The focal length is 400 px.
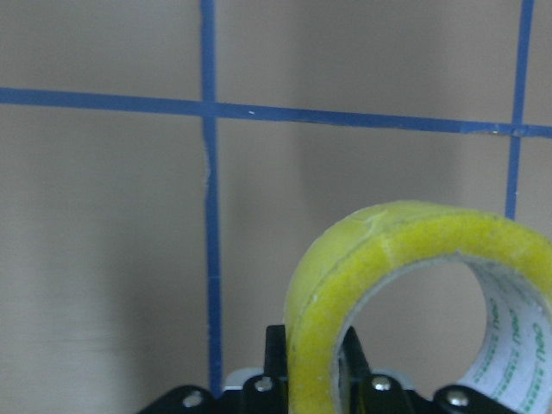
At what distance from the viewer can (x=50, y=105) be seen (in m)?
0.254

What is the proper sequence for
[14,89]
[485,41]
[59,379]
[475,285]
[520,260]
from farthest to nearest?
[475,285], [485,41], [59,379], [14,89], [520,260]

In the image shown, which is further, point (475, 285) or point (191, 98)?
point (475, 285)

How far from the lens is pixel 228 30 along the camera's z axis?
0.271m

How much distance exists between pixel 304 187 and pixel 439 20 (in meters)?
0.163

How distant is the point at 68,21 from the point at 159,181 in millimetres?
114

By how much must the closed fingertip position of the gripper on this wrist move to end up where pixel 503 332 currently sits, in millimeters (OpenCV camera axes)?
(83, -5, 9)

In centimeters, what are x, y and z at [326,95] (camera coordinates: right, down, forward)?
(3.5, -8.2, 28.9)

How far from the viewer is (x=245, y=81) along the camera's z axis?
0.907ft

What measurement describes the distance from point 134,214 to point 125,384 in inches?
4.77

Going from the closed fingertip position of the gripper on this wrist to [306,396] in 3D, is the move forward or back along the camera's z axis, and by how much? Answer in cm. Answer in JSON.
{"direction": "back", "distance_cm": 3.0}

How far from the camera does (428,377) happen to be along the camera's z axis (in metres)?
0.330

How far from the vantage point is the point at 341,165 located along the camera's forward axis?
0.974ft

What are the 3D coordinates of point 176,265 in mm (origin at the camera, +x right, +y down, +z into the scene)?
(-71, 40, 280)

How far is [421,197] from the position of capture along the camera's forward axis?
312mm

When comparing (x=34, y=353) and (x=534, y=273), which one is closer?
(x=534, y=273)

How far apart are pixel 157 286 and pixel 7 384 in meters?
0.117

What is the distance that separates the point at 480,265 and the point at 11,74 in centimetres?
28.0

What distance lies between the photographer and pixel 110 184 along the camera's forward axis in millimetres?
266

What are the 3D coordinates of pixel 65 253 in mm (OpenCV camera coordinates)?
(-141, 30, 265)

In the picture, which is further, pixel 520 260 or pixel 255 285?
pixel 255 285

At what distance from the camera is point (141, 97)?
265 mm

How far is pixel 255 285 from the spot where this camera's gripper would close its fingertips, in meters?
0.136

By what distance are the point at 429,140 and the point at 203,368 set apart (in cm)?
24.2

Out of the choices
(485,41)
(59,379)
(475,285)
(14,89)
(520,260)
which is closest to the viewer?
(520,260)

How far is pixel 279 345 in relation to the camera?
14.1 centimetres

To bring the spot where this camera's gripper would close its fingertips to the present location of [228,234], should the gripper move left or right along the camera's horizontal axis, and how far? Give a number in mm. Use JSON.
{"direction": "left", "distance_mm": 48}
